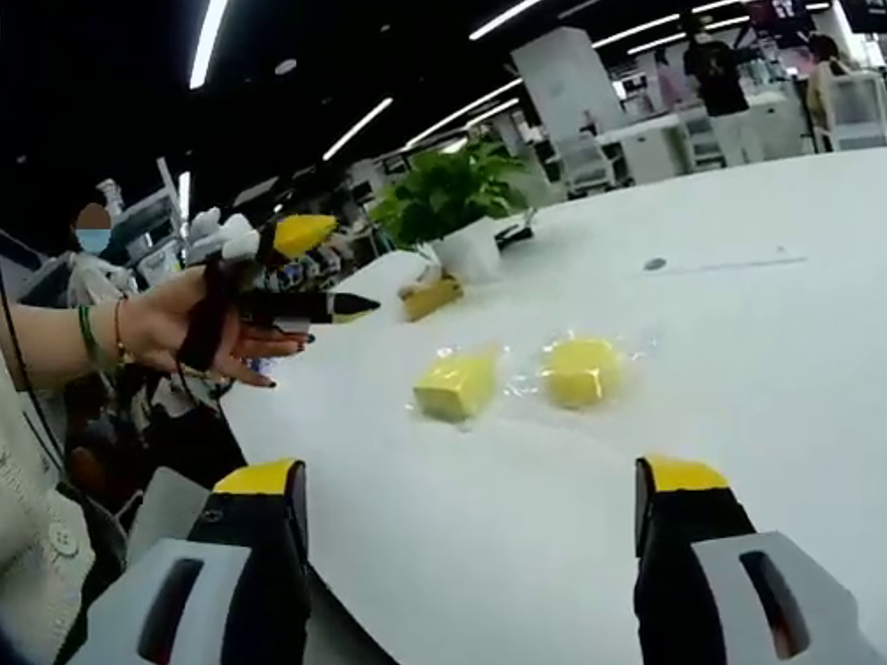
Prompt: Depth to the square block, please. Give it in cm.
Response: 42.0

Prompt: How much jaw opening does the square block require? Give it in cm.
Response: 10.1

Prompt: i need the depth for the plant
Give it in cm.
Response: 77.0

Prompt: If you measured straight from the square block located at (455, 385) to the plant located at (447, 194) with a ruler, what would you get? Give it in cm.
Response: 47.7

